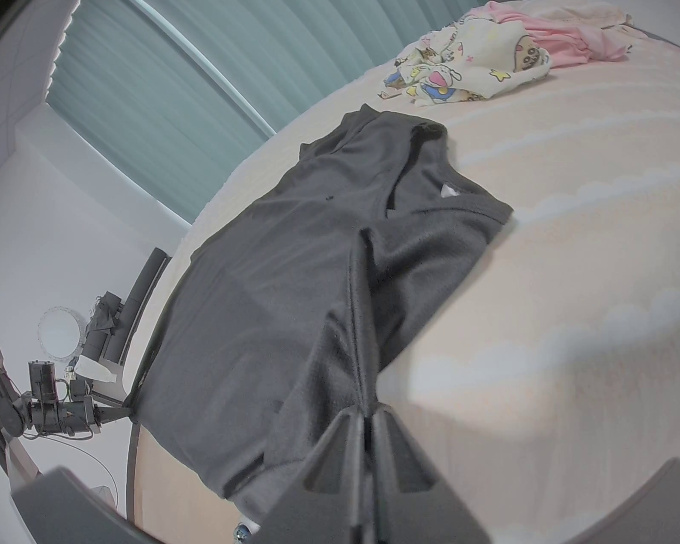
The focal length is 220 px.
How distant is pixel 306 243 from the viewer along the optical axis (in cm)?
20.3

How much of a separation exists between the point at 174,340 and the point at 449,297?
15.02 inches

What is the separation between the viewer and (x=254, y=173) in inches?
27.21

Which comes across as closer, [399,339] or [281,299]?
[399,339]

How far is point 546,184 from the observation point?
0.099 metres

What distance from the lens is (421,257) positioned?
4.31 inches

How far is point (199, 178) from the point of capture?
1.883 m

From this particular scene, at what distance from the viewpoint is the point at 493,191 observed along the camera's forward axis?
0.122 metres

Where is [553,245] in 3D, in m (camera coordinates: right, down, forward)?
(0.106, -0.016, 0.082)

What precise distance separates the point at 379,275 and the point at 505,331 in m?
0.066

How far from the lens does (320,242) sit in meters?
0.190

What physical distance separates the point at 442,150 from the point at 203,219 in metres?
1.079

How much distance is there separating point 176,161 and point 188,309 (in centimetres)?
218.8

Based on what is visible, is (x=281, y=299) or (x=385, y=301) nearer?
(x=385, y=301)

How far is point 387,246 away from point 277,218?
0.195 metres

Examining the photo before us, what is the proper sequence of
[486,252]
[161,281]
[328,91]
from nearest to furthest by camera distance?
[486,252] → [161,281] → [328,91]

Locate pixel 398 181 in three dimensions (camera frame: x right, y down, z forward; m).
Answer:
(0.048, -0.078, 0.180)

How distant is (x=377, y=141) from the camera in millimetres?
244

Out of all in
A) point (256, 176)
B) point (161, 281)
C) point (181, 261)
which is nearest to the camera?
point (256, 176)

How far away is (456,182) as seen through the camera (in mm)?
133

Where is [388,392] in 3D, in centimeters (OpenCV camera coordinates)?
(2.3, 5.7, 9.5)

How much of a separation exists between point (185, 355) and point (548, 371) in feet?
1.138
